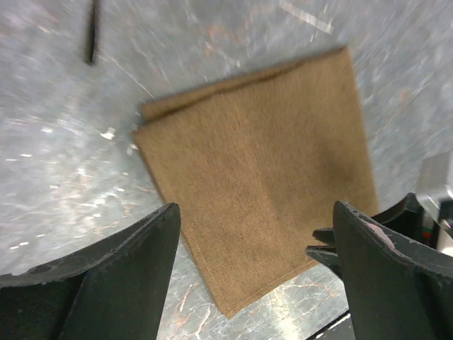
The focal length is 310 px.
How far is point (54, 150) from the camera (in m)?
0.256
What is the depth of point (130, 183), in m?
0.287
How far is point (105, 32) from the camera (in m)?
0.253
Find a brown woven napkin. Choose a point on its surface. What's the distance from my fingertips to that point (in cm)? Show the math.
Where the fingertips would meet: pixel (255, 209), depth ≈ 14.9 cm
Brown woven napkin: pixel (253, 142), depth ≈ 32.5 cm
Ahead = object depth - fingertip depth = 32.5 - 14.9 = 17.6 cm
Right of the fingertips ≈ -0.4 cm
Down from the fingertips ≈ -4.9 cm
Distance = √(ahead² + right² + down²) = √(17.6² + (-0.4)² + (-4.9)²) = 18.3 cm
